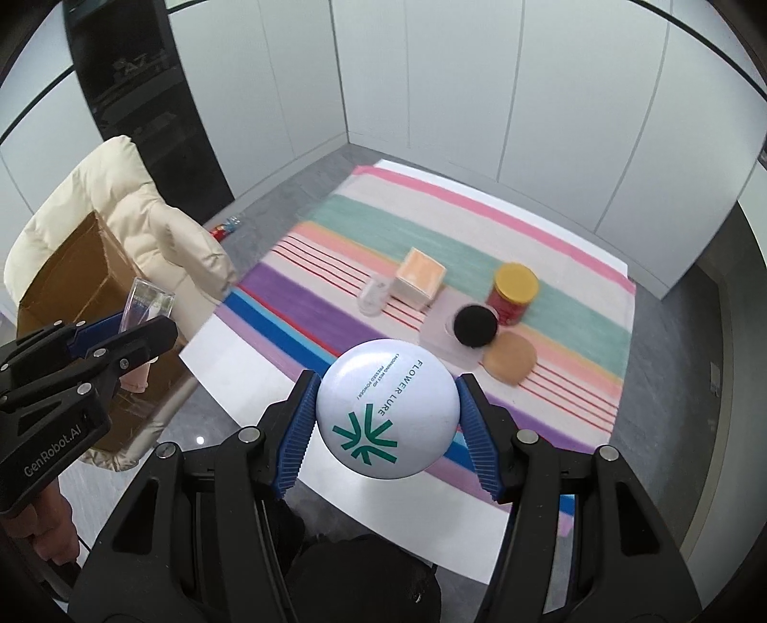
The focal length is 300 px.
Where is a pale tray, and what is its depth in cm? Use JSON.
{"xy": [444, 338], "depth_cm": 32.7}
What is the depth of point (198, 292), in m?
0.47
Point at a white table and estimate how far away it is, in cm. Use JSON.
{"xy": [422, 542], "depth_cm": 22.7}
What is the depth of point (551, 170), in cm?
90.8
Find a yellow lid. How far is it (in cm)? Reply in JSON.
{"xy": [514, 293], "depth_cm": 31.3}
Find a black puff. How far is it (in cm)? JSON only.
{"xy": [475, 326], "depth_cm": 31.8}
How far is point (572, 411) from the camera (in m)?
0.29
